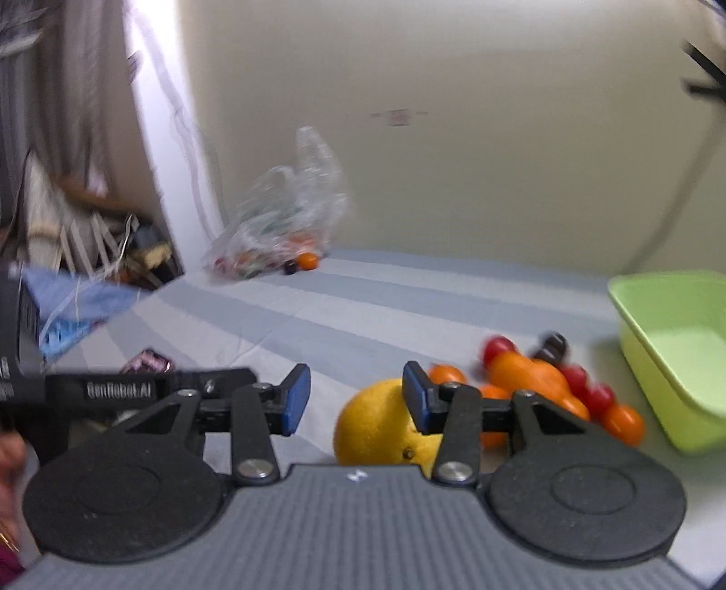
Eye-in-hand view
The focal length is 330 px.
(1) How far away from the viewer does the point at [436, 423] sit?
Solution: 3.8 inches.
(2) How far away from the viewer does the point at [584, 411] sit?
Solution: 6.0 inches.
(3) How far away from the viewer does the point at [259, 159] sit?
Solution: 26.4 inches.
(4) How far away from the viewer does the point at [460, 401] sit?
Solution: 3.5 inches.
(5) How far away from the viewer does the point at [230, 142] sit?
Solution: 27.6 inches.
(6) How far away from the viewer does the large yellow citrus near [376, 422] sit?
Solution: 5.4 inches.
